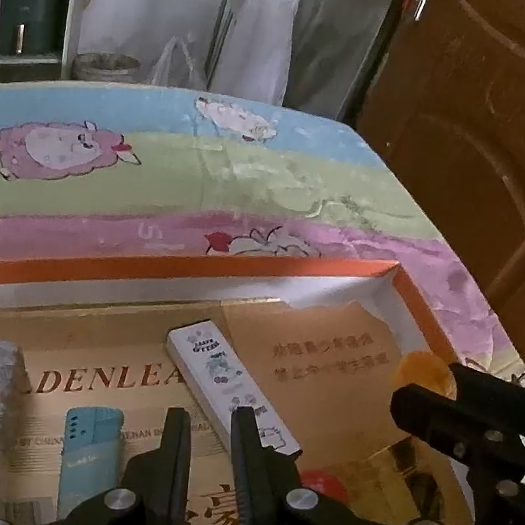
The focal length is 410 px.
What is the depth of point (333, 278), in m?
0.227
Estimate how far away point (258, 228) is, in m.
0.277
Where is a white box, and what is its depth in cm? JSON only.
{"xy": [222, 385], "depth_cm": 17.1}
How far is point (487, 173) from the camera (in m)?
0.558
